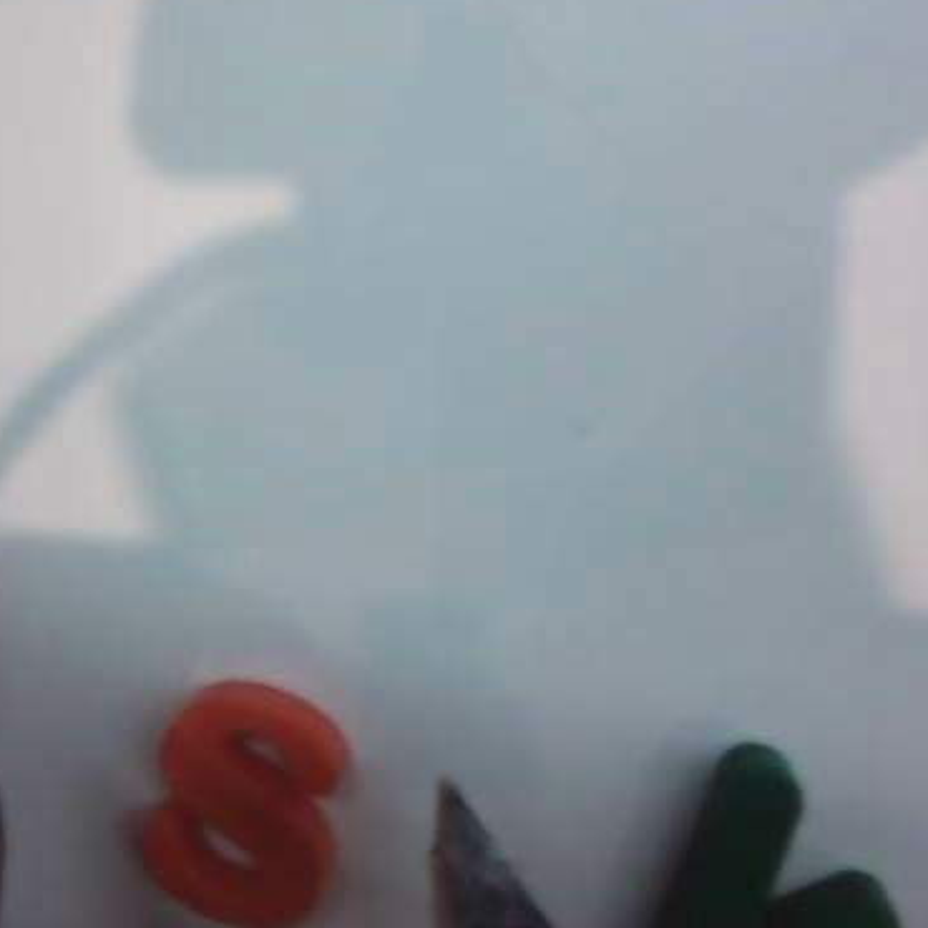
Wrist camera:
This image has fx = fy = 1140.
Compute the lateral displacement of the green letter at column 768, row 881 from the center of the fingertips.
5.1 cm to the right, more or less.
